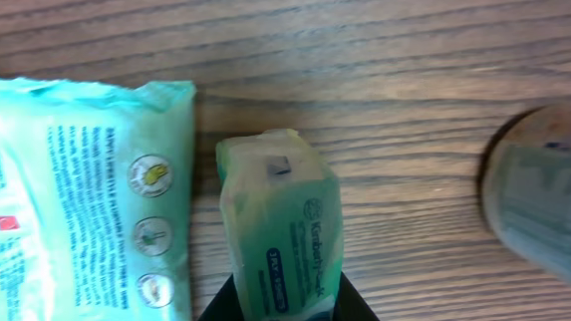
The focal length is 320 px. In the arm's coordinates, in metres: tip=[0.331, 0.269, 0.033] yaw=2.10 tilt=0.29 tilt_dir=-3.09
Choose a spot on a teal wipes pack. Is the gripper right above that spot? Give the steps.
Teal wipes pack: pixel (83, 207)
Where the gripper would land: (298, 284)
Offset right in the picture ~ -0.064 m
Offset up in the picture ~ 0.021 m
Picture right, in the arm's axes = (cos(yaw), sin(yaw)) = (cos(2.10), sin(2.10)) = (-0.505, 0.863)
Picture up, in the arm's axes = (-sin(yaw), cos(yaw)) = (-0.863, -0.505)
Move = offset right * picture right + offset up * picture up = -0.064 * (-0.505, 0.863) + 0.021 * (-0.863, -0.505) = (0.014, -0.066) m
New position = tip + move = (0.331, 0.269) + (0.014, -0.066) = (0.345, 0.203) m
Distance to move = sqrt(0.014**2 + (-0.066)**2) = 0.067 m
Lined up (within 0.02 m)? 0.067 >= 0.02, so no
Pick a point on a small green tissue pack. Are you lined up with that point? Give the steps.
Small green tissue pack: pixel (282, 227)
Where the gripper would land: (298, 284)
Offset right in the picture ~ -0.007 m
Offset up in the picture ~ 0.026 m
Picture right, in the arm's axes = (cos(yaw), sin(yaw)) = (cos(2.10), sin(2.10)) = (-0.505, 0.863)
Picture up, in the arm's axes = (-sin(yaw), cos(yaw)) = (-0.863, -0.505)
Move = offset right * picture right + offset up * picture up = -0.007 * (-0.505, 0.863) + 0.026 * (-0.863, -0.505) = (-0.019, -0.019) m
New position = tip + move = (0.331, 0.269) + (-0.019, -0.019) = (0.312, 0.250) m
Distance to move = sqrt((-0.019)**2 + (-0.019)**2) = 0.027 m
Lined up (within 0.02 m)? 0.027 >= 0.02, so no
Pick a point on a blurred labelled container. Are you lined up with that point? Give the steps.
Blurred labelled container: pixel (561, 207)
Where the gripper would land: (298, 284)
Offset right in the picture ~ 0.079 m
Offset up in the picture ~ 0.022 m
Picture right, in the arm's axes = (cos(yaw), sin(yaw)) = (cos(2.10), sin(2.10)) = (-0.505, 0.863)
Picture up, in the arm's axes = (-sin(yaw), cos(yaw)) = (-0.863, -0.505)
Move = offset right * picture right + offset up * picture up = 0.079 * (-0.505, 0.863) + 0.022 * (-0.863, -0.505) = (-0.059, 0.057) m
New position = tip + move = (0.331, 0.269) + (-0.059, 0.057) = (0.272, 0.326) m
Distance to move = sqrt((-0.059)**2 + 0.057**2) = 0.082 m
Lined up (within 0.02 m)? 0.082 >= 0.02, so no
